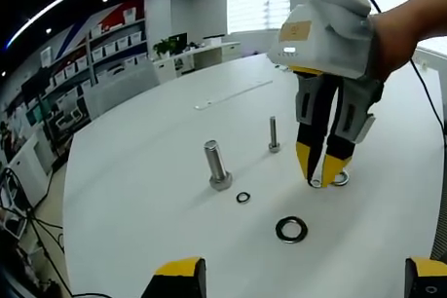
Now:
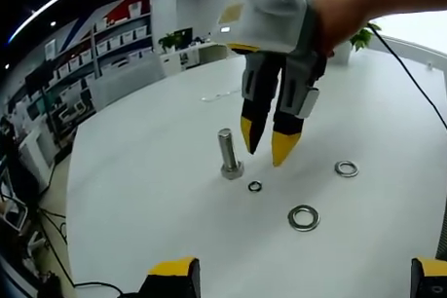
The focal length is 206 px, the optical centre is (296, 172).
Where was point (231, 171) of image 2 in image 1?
[219, 183]
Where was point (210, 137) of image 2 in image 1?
[199, 148]
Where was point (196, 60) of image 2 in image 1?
[191, 66]
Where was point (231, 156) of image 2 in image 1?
[218, 167]
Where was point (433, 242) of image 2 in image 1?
[427, 248]
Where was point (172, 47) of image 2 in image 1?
[167, 52]
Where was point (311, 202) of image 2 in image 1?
[299, 213]
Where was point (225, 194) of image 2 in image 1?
[213, 205]
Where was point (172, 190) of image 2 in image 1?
[164, 202]
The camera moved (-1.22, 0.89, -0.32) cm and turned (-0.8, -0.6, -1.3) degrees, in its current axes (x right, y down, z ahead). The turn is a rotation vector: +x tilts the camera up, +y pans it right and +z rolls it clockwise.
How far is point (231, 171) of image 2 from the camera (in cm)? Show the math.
Match in image 1: (219, 183)
Lens distortion: small
Corrected for the turn = (219, 183) rotated by (0.8, 0.6, 1.3) degrees = (221, 178)
Shift in x = 221 − 231 = -10 px
Pixels from centre = 221 − 296 = -75 px
Depth = (focal length × move right − pixels from centre × move ahead) / shift = (206 × (-1.22) − (-75) × (-0.32)) / (-10) = (-251.32 − 24) / (-10) = -275.32 / (-10) = 27.5 cm
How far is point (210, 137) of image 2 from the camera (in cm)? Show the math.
Match in image 1: (199, 148)
Lens distortion: too large to triangulate
Depth ≈ 36.0 cm
